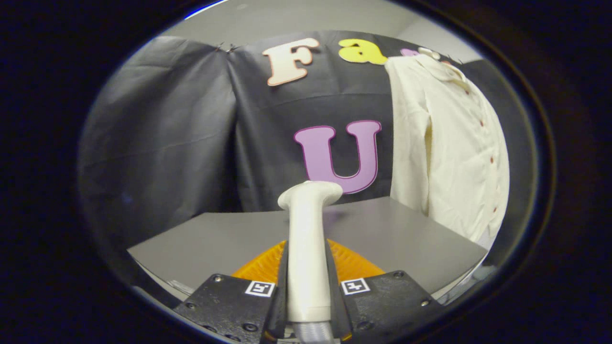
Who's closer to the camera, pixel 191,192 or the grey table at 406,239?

the grey table at 406,239

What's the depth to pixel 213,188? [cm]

41.5 centimeters

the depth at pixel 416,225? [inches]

7.1 inches

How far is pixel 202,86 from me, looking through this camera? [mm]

391 millimeters

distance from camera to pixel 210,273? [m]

0.118 meters

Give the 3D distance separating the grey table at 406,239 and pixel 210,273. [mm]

239 millimeters

